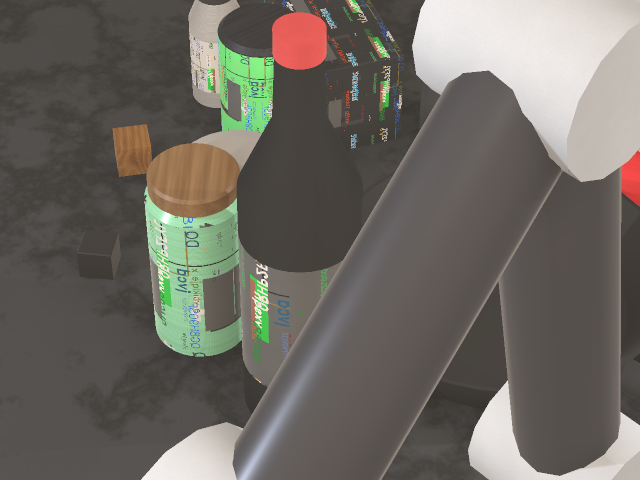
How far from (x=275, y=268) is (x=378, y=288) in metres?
0.369

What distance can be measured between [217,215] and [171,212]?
0.029 m

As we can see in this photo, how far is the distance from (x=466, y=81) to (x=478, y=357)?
0.524 m

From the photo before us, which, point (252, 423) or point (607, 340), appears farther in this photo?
point (607, 340)

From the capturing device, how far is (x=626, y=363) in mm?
1057

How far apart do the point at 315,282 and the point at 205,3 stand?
1.193 feet

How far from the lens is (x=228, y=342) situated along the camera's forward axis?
1111 mm

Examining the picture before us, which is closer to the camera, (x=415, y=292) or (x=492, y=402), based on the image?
(x=415, y=292)

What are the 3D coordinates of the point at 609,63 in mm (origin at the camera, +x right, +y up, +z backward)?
(104, 64, -583)

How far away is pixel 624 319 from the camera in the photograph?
114.3 cm

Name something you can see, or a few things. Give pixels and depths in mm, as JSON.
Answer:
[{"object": "jar", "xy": [194, 248], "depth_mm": 1041}]

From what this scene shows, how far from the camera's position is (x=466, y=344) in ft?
3.687

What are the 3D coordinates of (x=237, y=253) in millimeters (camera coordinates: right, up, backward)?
(-54, -9, -1065)

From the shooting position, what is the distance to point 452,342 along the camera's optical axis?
612 mm

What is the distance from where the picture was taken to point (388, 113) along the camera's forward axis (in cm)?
127.0

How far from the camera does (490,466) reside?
2.822 ft

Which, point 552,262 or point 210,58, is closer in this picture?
point 552,262

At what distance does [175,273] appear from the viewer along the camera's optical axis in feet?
3.478
